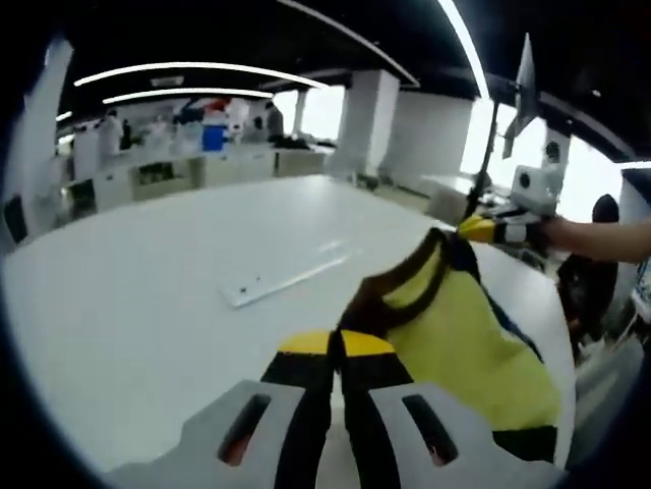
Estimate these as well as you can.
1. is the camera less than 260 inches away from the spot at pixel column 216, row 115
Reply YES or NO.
YES
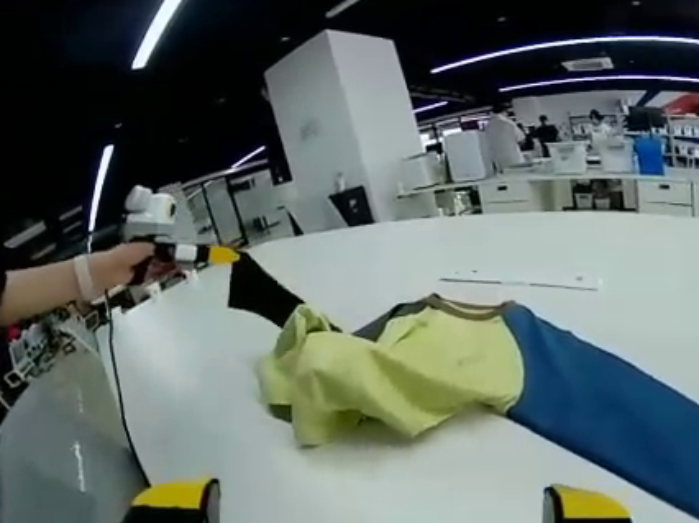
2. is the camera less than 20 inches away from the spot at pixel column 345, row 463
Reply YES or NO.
YES
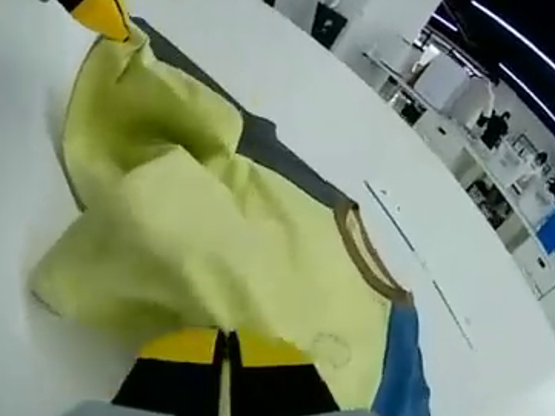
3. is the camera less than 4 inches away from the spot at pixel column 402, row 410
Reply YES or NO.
NO
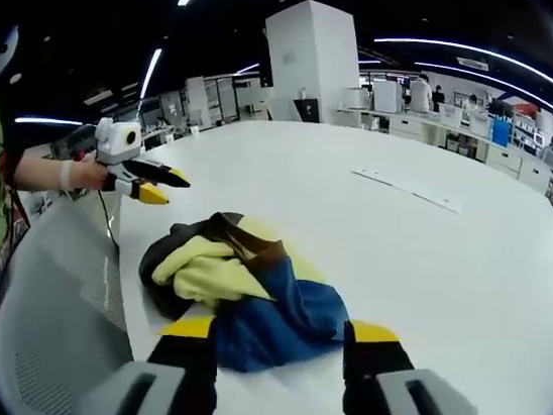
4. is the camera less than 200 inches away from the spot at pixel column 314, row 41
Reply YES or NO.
YES
